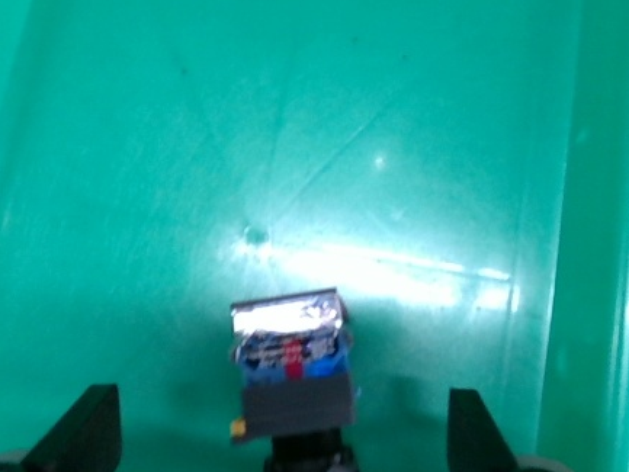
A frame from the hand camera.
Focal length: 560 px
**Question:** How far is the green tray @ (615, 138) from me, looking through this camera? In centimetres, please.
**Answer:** 18.3 cm

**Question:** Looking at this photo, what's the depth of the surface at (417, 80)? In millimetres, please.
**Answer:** 206 mm

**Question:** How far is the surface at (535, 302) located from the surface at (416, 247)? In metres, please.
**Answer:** 0.045 m

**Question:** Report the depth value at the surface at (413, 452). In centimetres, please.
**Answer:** 19.0 cm

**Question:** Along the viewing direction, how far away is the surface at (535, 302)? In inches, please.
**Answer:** 7.7 in

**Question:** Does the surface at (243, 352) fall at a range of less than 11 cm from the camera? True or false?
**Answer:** False

